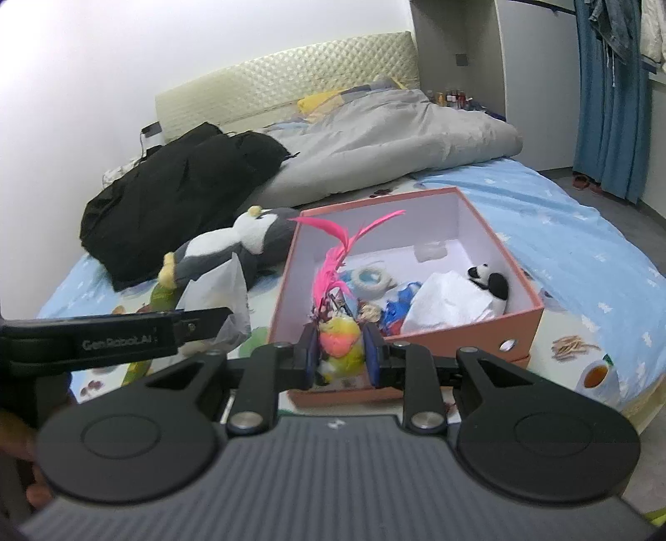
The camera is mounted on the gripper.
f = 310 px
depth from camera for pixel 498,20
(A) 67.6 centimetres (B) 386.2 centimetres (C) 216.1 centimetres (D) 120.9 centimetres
D
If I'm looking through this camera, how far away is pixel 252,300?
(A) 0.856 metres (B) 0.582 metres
B
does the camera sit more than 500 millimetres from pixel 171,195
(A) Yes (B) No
A
